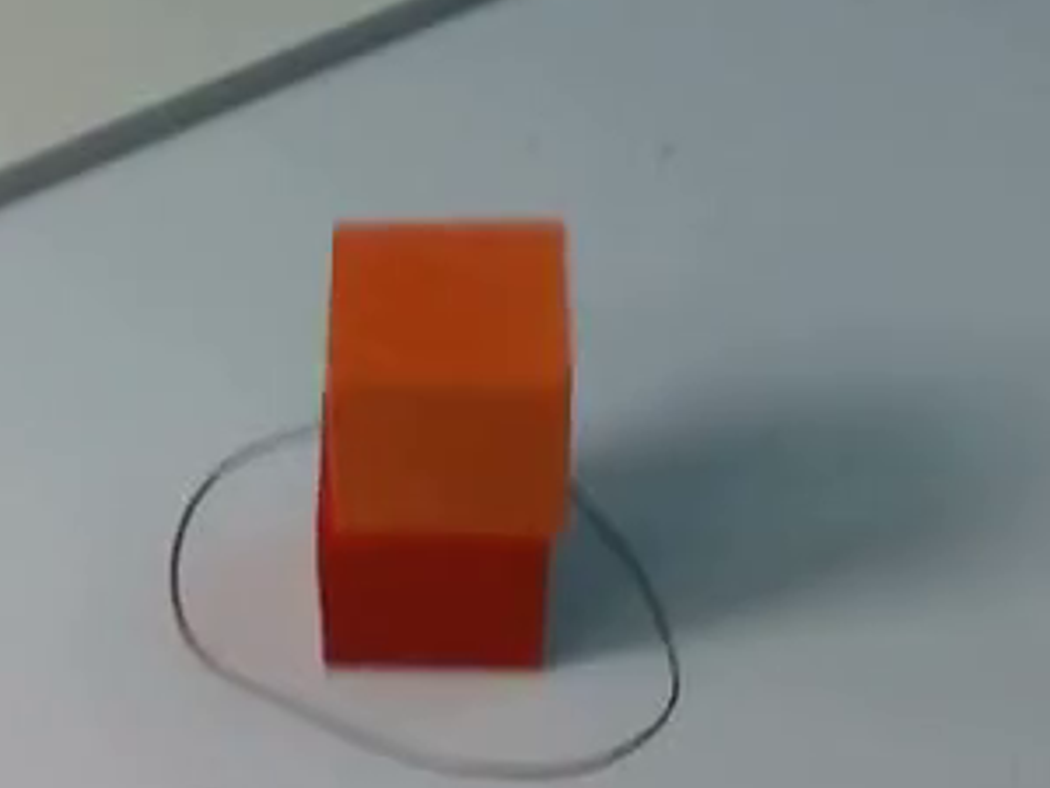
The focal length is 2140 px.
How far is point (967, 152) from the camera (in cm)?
61.6
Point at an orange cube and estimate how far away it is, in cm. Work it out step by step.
Position in the image: (449, 309)
Edges: (448, 225), (448, 534)
Size in pixels = 534 - 225 = 309 px
Real size ~ 6.5 cm
Depth = focal length * real size / size in pixels = 2140 * 6.5 / 309 = 45.0 cm
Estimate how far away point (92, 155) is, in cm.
64.6
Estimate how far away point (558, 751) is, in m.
0.474
